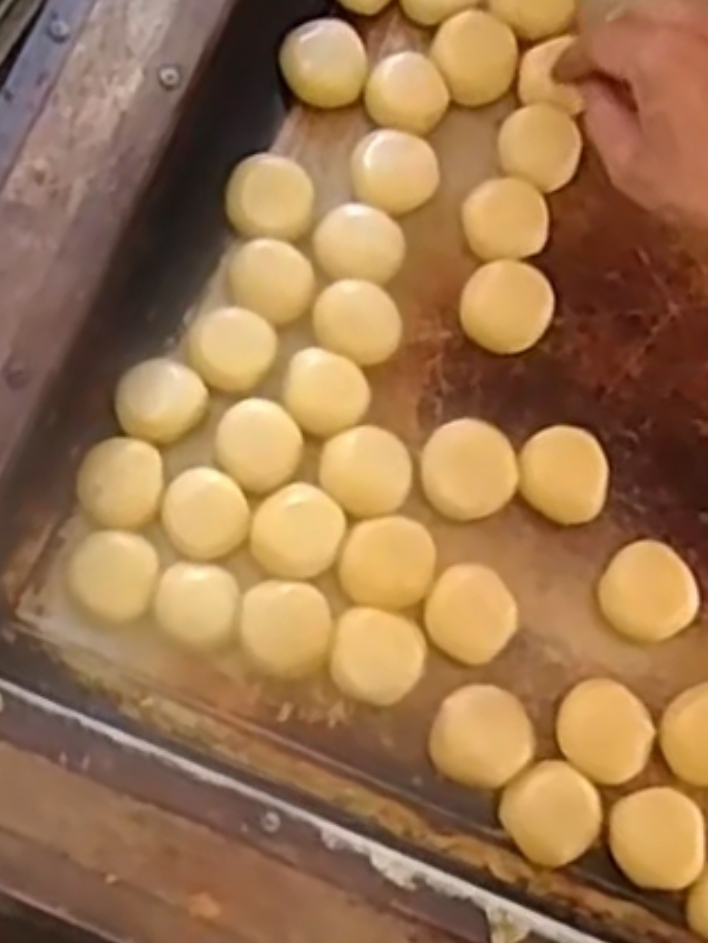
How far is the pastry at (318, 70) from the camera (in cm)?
62.6
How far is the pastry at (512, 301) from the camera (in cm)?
61.5
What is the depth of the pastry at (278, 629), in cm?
57.6
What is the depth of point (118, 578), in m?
0.565
